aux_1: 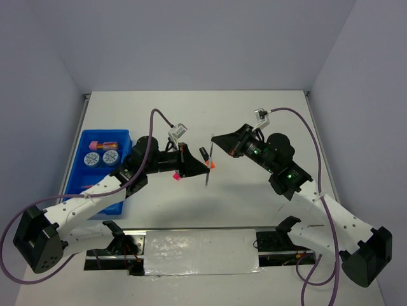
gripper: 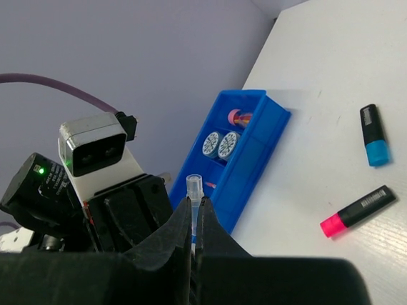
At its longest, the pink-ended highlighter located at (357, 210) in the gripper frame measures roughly 10.4 cm.
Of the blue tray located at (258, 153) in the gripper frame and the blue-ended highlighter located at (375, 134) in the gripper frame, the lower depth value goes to the blue-ended highlighter.
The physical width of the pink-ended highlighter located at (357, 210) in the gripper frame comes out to 2.7 cm.
